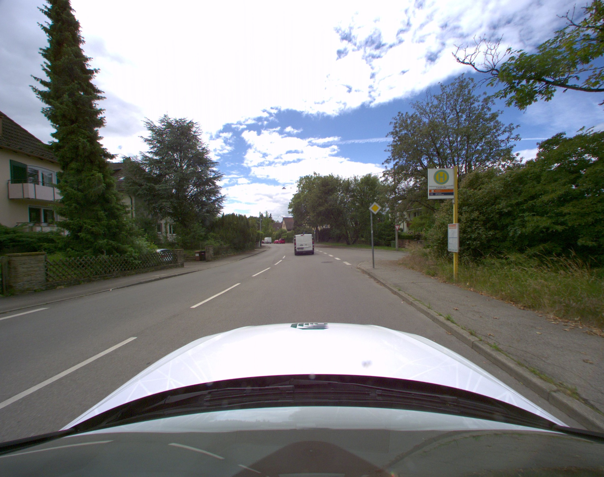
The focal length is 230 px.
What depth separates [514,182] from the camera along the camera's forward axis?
7.26 meters

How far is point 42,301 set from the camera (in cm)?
687

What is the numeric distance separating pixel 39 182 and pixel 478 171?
26.5m

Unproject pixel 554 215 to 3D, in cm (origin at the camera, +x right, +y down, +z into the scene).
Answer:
(723, -62, 658)

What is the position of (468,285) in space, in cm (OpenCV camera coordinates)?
(437, 128, 607)

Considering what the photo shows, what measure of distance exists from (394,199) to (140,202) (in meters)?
23.9

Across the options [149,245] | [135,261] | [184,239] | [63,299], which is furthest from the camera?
[184,239]

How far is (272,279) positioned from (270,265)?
5.21m

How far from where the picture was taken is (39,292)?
7965 millimetres

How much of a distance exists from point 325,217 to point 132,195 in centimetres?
2446

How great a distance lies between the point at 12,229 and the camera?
42.3 feet

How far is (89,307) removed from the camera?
6.01m

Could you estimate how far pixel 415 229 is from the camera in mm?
10400

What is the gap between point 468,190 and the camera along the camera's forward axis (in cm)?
762

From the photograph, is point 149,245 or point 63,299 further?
point 149,245

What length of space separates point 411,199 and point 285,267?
7.29m

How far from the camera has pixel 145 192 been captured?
73.9 feet

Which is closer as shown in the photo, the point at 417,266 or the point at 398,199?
the point at 417,266

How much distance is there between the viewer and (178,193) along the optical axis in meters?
22.5

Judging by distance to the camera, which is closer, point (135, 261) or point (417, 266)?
point (417, 266)

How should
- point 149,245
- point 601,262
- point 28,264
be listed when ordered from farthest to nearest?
point 149,245 → point 28,264 → point 601,262

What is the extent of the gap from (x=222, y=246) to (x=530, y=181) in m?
22.3

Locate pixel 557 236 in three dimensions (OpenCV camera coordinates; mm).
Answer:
(6653, -30, 5976)
